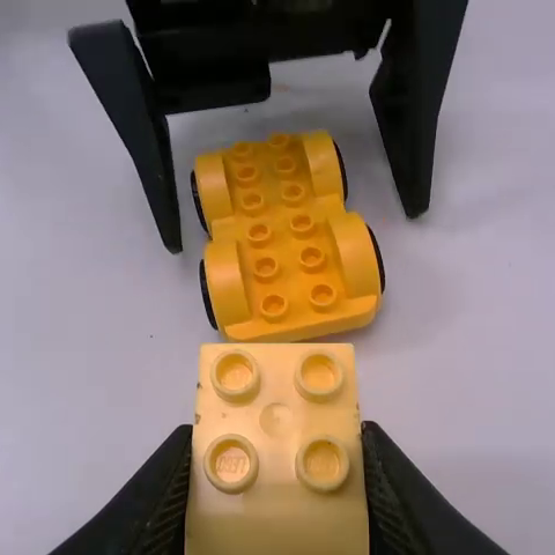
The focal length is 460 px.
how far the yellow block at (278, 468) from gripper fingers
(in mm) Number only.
12
